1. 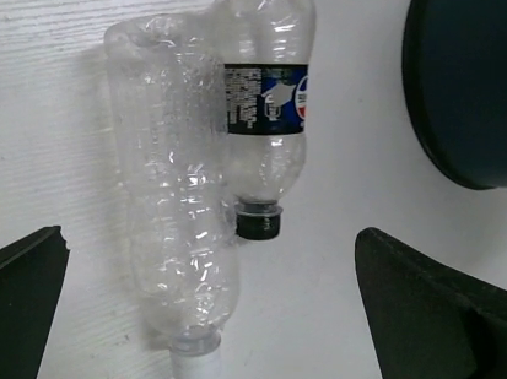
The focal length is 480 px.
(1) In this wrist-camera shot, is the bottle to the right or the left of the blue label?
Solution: Left.
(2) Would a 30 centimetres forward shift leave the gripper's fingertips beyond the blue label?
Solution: Yes.
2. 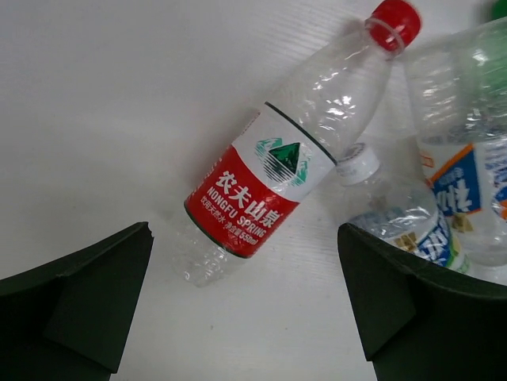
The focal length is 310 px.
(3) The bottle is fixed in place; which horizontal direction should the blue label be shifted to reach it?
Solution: Left.
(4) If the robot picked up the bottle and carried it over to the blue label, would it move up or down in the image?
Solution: Down.
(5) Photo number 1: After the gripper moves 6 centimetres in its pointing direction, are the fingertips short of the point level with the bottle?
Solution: Yes.
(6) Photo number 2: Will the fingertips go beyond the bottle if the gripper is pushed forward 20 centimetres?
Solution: Yes.
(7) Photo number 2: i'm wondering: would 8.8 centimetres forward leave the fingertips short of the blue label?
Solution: No.
